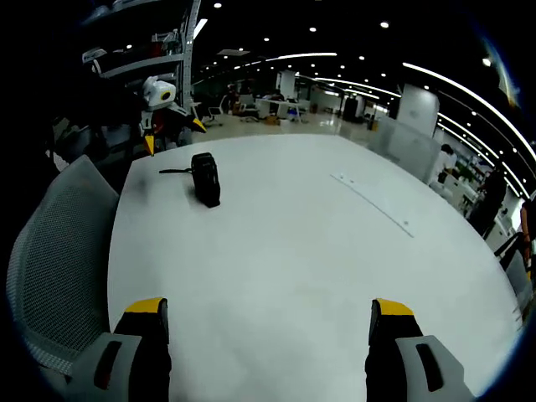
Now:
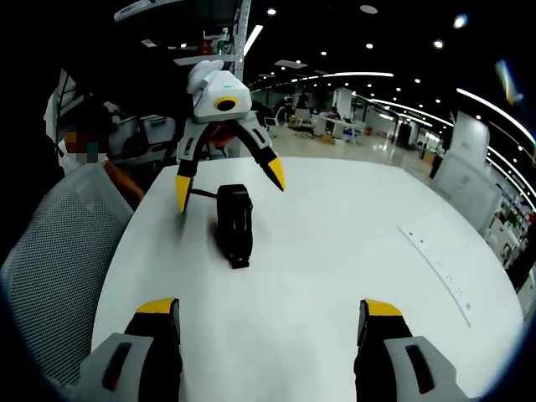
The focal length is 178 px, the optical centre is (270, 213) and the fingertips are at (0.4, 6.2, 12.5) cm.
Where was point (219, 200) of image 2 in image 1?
[194, 166]
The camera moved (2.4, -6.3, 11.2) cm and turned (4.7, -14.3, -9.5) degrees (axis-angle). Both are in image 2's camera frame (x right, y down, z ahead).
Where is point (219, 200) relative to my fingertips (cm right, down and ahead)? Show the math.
In image 1: (194, 166)
Lens distortion: too large to triangulate
Depth by eye ≈ 22.6 cm
Right of the camera = (x - centre x) × depth / focal length = (219 - 270) × 22.6 / 178 = -6.5 cm
Down from the camera = (y - centre y) × depth / focal length = (200 - 213) × 22.6 / 178 = -1.7 cm
From the fingertips = (right, down, depth) - fingertips = (-6.5, -1.7, 22.6) - (0.4, 6.2, 12.5) = (-6.9, -7.9, 10.1) cm
Between the fingers? no
